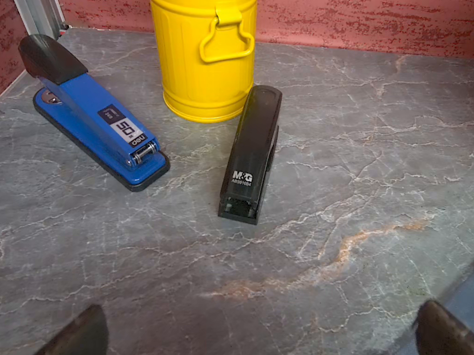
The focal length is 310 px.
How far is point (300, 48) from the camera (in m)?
0.406
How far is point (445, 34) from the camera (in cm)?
43.2
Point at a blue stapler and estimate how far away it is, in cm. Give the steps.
Pixel: (72, 101)
Edge pixels: (19, 46), (153, 181)
Apparent size = sqrt((153 - 19)**2 + (181 - 46)**2) = 190 px
Actual size ~ 15.0 cm
Depth = focal length * actual size / apparent size = 310 * 15.0 / 190 = 24.5 cm
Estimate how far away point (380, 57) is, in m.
0.405
